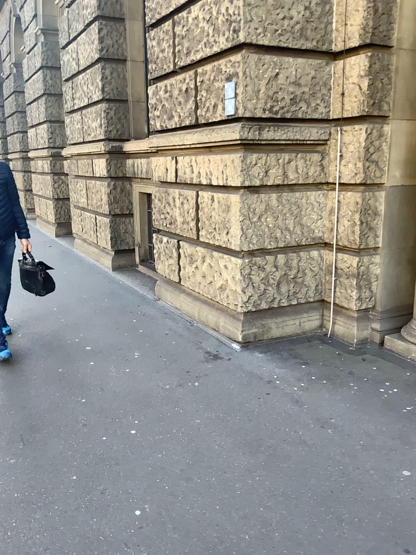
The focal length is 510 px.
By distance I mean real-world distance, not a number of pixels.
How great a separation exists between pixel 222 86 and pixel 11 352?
2714 millimetres

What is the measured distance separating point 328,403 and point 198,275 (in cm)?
188

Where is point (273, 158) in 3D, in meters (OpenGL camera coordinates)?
(0.52, 0.95, -4.09)

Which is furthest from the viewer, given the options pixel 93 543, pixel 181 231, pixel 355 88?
pixel 181 231

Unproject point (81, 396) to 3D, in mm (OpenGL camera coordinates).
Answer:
(-825, -776, -3364)

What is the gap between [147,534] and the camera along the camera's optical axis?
214 cm

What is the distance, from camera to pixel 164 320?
4.87m

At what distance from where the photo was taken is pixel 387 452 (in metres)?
2.72

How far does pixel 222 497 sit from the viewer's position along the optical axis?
2362mm

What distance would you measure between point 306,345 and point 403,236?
1.20 metres

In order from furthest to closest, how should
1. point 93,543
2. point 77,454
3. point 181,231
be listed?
1. point 181,231
2. point 77,454
3. point 93,543

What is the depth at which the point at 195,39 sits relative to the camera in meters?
4.30

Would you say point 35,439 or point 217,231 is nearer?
point 35,439

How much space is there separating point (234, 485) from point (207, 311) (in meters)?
2.46

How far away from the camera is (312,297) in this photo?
4.53m

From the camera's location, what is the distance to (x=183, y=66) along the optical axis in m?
4.52

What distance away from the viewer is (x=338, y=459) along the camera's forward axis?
8.71ft

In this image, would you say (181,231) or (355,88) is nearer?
(355,88)

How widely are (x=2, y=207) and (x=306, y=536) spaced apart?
3335mm

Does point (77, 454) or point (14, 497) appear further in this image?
point (77, 454)

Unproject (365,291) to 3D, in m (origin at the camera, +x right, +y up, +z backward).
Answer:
(1.28, -0.12, -4.21)

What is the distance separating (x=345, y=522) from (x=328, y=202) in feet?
8.82

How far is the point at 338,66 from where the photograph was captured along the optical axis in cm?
403
